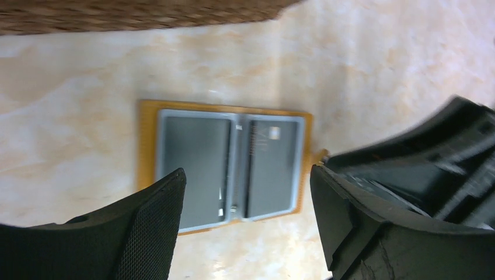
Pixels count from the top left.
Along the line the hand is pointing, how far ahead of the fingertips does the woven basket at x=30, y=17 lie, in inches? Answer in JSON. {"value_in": 1.3}
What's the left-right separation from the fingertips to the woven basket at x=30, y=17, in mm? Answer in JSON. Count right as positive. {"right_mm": -99}
